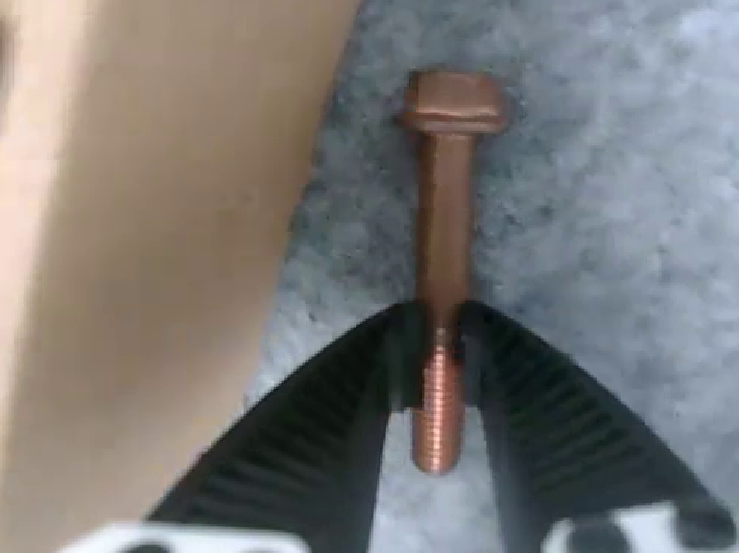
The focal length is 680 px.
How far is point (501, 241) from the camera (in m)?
0.117
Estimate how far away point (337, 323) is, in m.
0.123
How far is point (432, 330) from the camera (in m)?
0.115
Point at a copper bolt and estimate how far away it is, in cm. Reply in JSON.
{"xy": [451, 106], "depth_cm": 10.4}
